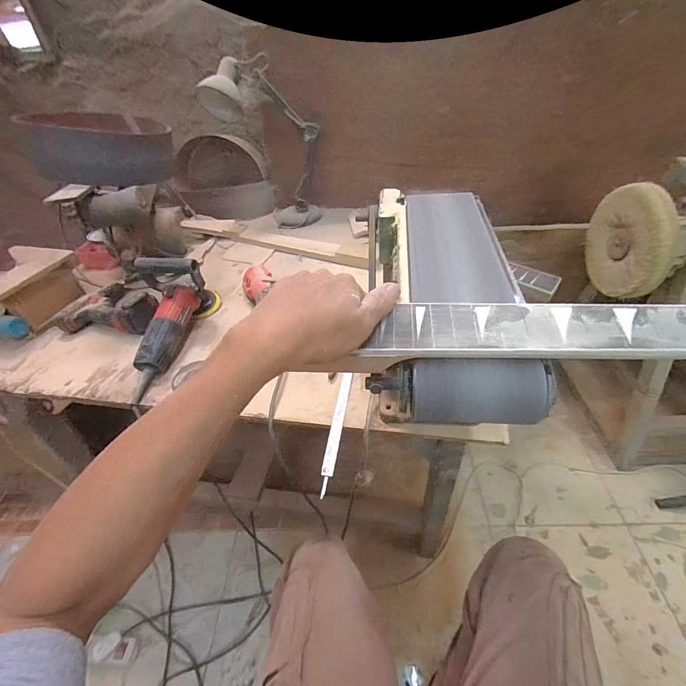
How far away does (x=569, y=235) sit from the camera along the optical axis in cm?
113.2

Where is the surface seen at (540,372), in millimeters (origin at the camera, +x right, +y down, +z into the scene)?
(156, 23, 277)

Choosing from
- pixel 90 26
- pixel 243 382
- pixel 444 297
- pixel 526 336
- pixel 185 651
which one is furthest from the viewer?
pixel 90 26

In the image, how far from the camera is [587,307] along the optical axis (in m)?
0.298

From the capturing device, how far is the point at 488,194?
111.1 centimetres

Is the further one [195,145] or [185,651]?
[195,145]

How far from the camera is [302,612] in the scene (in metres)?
0.531

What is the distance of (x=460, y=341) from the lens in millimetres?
285

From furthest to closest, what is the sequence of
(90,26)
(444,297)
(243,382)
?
(90,26), (444,297), (243,382)

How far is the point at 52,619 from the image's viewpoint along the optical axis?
214mm

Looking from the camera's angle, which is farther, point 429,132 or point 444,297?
point 429,132

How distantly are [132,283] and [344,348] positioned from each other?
93.0 centimetres

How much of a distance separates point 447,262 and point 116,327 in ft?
2.321

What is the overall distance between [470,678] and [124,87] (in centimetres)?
166.8

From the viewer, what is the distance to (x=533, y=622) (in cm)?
47.5

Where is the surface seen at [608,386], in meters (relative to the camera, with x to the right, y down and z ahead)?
(1.027, 0.170, 1.357)

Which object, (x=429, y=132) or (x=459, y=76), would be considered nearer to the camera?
(x=459, y=76)

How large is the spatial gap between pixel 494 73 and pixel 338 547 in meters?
1.172

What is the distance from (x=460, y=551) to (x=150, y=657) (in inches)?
34.10

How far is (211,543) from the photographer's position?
44.29 inches

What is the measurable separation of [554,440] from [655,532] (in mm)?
346

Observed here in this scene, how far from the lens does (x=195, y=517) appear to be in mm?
1181

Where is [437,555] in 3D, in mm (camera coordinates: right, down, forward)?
(273, 613, 1015)
